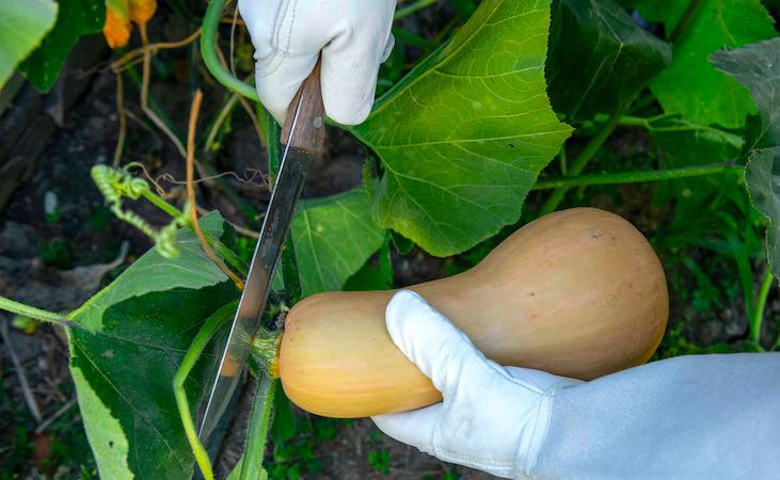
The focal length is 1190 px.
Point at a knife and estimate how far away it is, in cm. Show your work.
Pixel: (268, 243)
Endpoints: (204, 442), (319, 64)
Size in pixels = √((319 − 204)² + (442 − 64)²) = 395 px
Real size ≈ 24.6 cm
Depth = focal length × real size / size in pixels = 1190 × 24.6 / 395 = 74.1 cm
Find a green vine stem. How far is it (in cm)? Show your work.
Pixel: (640, 175)
Endpoints: (531, 188), (743, 166)
Size in pixels = √((743 − 531)² + (188 − 166)²) = 213 px
Real size ≈ 16.0 cm
Depth = focal length × real size / size in pixels = 1190 × 16.0 / 213 = 89.4 cm
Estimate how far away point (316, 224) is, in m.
0.988
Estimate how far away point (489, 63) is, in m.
0.803
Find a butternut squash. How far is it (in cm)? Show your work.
Pixel: (500, 310)
Endpoints: (280, 371), (661, 272)
Size in pixels = √((661 − 280)² + (371 − 272)²) = 394 px
Real size ≈ 25.9 cm
Depth = focal length × real size / size in pixels = 1190 × 25.9 / 394 = 78.2 cm
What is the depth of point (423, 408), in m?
0.788
